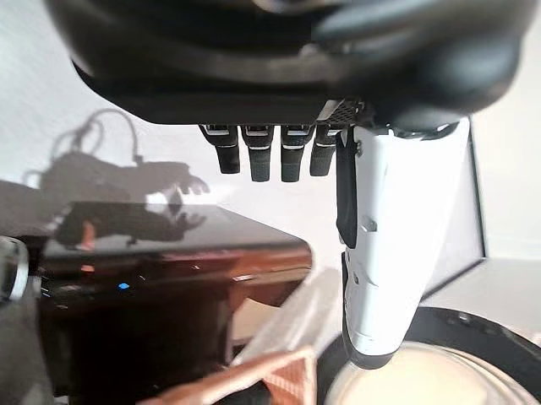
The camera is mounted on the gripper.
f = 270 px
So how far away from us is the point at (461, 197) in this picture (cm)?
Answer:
Depth: 138.0cm.
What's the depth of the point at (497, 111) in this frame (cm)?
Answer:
131.0cm.
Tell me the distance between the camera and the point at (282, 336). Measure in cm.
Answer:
75.8cm, roughly.
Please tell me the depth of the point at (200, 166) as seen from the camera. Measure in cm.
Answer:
The depth is 65.2cm.
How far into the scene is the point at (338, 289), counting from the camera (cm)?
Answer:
Depth: 87.9cm.
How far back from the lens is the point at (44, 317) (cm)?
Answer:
20.5cm or so.
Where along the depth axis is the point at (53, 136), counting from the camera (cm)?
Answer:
Around 50.6cm.
